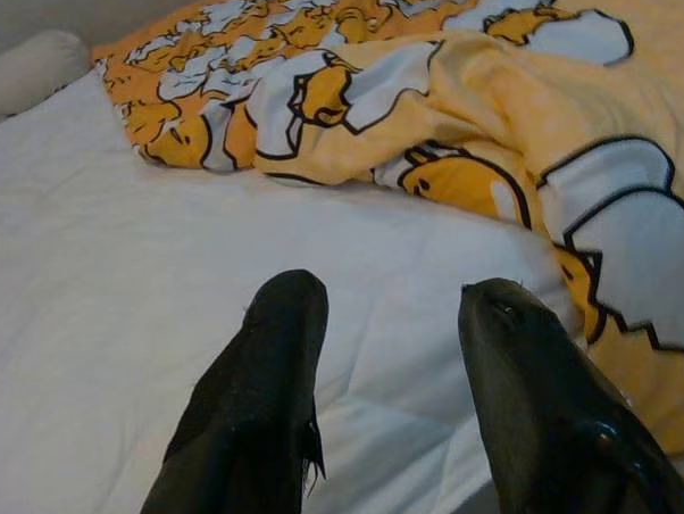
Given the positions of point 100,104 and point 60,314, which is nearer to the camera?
point 60,314

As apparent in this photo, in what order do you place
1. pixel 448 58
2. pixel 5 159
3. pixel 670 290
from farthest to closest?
pixel 5 159
pixel 448 58
pixel 670 290

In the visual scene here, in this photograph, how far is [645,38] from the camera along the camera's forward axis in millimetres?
455

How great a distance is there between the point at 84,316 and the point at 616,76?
1.869 feet

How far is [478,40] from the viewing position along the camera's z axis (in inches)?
16.88

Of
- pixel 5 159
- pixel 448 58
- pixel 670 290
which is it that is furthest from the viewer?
pixel 5 159

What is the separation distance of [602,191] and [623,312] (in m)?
0.086

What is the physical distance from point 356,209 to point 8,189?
2.236 feet

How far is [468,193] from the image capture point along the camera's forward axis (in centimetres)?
38.2

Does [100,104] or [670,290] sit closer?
[670,290]

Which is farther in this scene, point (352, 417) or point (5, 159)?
point (5, 159)

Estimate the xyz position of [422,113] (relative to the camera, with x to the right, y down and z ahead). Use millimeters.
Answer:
(70, -127, 405)

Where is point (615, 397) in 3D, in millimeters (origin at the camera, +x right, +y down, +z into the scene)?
(38, 20, 63)

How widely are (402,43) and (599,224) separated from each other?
31.1 cm

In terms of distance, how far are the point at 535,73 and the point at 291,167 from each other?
0.808 ft

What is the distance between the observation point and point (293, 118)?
19.00 inches

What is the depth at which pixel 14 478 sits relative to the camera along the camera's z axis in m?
0.366

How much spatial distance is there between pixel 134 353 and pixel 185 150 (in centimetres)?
28.1

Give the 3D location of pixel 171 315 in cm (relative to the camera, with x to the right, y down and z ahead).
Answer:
(-15.8, 5.4, 42.7)

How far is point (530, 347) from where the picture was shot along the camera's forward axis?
69mm

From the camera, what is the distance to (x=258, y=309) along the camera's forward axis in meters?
0.083

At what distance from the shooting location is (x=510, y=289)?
8.6 cm

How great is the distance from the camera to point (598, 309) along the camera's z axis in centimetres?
31.8
